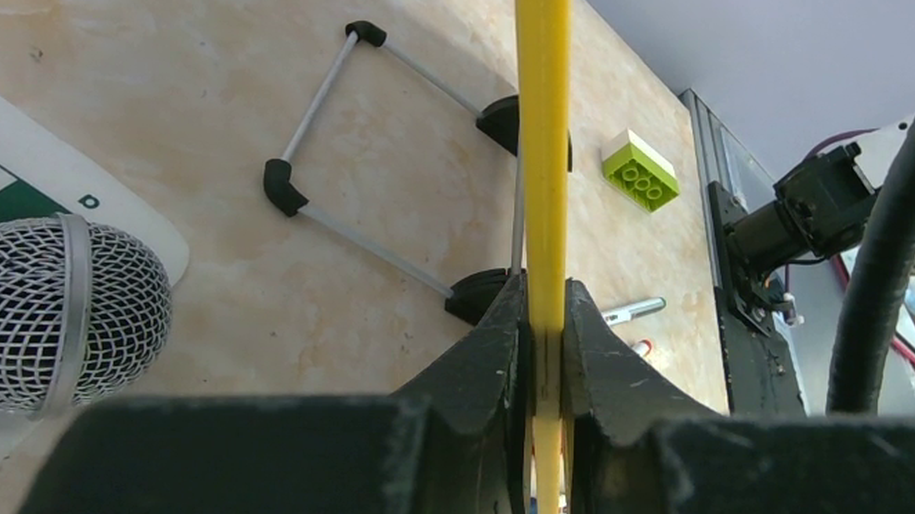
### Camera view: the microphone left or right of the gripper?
left

